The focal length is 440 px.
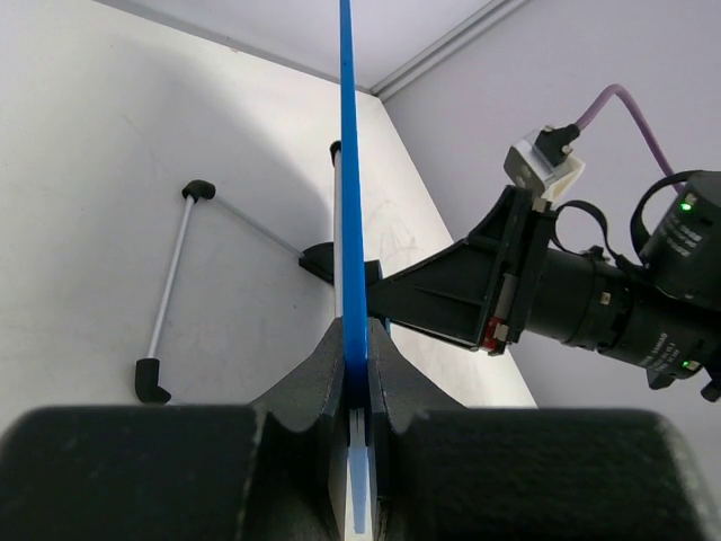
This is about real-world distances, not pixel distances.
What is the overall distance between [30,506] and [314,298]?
335 mm

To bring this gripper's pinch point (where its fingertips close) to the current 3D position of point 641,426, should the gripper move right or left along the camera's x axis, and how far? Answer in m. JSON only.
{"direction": "right", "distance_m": 0.023}

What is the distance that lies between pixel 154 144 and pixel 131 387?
0.161 m

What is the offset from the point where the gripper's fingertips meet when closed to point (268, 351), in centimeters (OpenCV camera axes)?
(-6.2, 3.2, 14.6)

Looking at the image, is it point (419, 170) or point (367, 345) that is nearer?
point (367, 345)

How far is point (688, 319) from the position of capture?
24.9 centimetres

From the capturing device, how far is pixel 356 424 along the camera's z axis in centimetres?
12.0

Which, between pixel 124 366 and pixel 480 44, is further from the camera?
pixel 480 44

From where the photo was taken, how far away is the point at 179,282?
0.257 meters

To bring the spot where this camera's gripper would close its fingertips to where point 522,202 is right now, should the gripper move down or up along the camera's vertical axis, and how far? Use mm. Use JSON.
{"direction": "up", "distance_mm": 62}

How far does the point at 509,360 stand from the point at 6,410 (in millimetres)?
736

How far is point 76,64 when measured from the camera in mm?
260

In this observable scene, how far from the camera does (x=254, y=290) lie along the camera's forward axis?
0.307 metres

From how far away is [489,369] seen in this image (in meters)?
0.659

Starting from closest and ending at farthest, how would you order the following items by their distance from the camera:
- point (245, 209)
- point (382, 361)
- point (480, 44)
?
point (382, 361) < point (245, 209) < point (480, 44)

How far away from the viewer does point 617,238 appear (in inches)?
28.67

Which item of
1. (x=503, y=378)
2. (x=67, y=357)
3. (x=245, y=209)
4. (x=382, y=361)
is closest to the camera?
(x=382, y=361)

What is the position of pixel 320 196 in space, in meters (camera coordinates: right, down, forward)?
(-0.044, -0.081, 0.445)

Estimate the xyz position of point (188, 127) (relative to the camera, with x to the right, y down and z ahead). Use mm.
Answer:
(-129, -109, 321)

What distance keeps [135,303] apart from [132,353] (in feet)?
0.090

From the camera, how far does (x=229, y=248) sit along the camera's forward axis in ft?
0.998

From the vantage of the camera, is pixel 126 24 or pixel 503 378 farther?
pixel 503 378

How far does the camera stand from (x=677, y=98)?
65.8 centimetres

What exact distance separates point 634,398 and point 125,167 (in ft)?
2.797

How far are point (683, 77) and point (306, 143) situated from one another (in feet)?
1.920

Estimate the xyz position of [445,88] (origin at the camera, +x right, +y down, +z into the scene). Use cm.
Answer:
(14.6, -34.0, 79.1)

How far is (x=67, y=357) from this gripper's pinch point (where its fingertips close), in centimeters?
13.5
